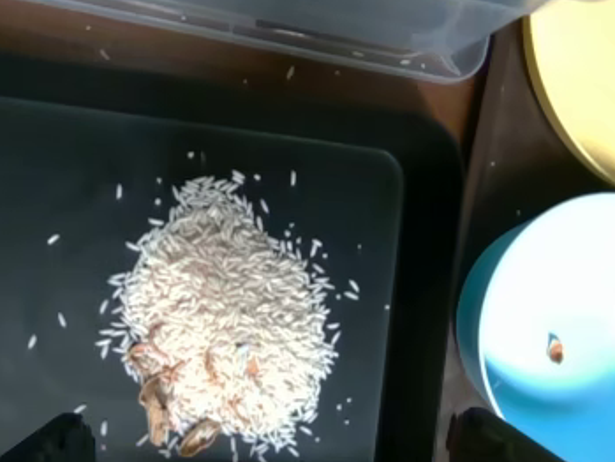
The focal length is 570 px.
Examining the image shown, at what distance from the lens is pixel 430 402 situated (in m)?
0.25

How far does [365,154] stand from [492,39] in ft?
0.28

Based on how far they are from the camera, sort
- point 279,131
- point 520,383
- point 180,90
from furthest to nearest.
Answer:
point 520,383 → point 279,131 → point 180,90

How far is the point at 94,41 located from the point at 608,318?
0.913ft

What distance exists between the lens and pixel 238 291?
0.839 ft

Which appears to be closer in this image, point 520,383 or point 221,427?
point 221,427

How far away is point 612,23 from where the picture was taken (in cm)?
29.8

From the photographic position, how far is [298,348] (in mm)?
263

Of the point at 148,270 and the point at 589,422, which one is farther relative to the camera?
the point at 589,422

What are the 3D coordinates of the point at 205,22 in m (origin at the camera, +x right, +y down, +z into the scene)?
(-0.046, -0.093, 0.254)

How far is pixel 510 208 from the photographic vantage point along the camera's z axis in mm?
289

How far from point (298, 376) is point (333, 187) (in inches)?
3.50

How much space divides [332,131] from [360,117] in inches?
0.67

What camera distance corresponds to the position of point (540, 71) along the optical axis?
281mm

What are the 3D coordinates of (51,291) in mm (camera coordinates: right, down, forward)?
(-111, 26, 241)

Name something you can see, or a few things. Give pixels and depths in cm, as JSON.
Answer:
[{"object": "rice", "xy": [226, 320], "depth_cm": 25.5}]

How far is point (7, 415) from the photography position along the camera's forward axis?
0.774 feet

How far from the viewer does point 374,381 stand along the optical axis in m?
0.27
